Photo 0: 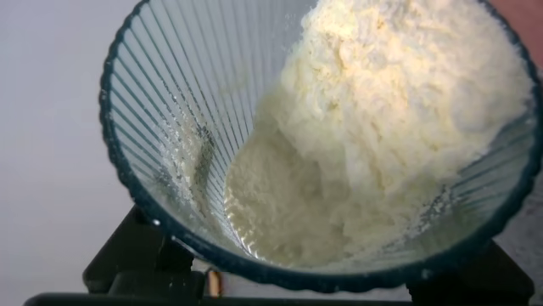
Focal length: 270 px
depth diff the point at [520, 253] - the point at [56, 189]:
-0.099 m
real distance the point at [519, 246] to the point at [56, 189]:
0.402 m
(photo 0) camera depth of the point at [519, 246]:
0.184 m
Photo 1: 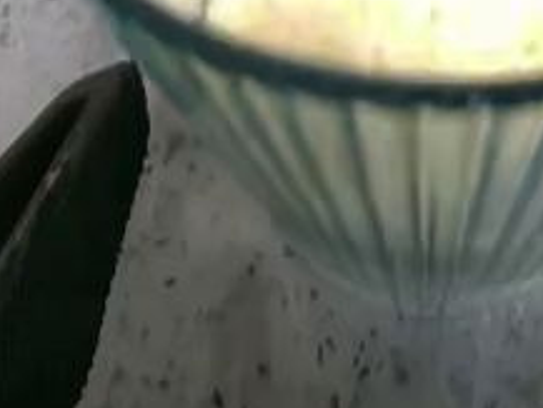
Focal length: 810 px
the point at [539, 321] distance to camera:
0.149 m
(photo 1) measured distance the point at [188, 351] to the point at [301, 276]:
0.025 m
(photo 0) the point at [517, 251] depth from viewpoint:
0.185 m
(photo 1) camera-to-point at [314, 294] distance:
0.160 m
